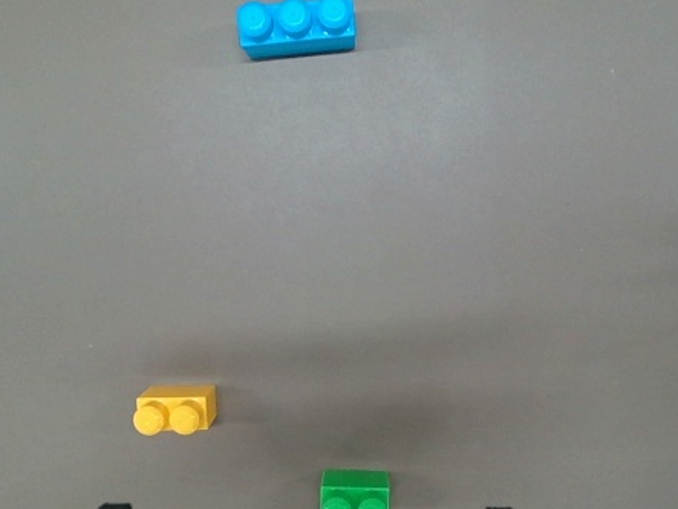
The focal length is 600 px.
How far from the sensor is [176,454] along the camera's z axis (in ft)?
1.847

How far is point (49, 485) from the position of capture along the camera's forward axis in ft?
1.862

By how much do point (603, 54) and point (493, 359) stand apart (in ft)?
0.952

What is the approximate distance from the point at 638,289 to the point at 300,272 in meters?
0.314

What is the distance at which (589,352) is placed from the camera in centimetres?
54.8

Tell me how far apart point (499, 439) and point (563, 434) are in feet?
0.204

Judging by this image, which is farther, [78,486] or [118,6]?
[78,486]

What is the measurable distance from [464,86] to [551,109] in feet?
0.265

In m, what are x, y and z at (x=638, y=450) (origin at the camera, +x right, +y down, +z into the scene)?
(0.291, 0.190, 0.554)

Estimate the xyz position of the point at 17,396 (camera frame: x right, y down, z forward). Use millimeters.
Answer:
(-308, 136, 561)

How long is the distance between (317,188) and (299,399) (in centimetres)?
19.8

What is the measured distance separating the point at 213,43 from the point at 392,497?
453mm

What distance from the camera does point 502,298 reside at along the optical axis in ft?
1.790

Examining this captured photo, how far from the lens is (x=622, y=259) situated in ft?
1.776

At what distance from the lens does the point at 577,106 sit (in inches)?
20.94

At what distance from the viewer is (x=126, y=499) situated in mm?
568

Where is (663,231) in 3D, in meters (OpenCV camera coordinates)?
(0.298, -0.021, 0.539)

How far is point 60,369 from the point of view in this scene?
1.832 ft

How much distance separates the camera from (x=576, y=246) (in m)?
0.541
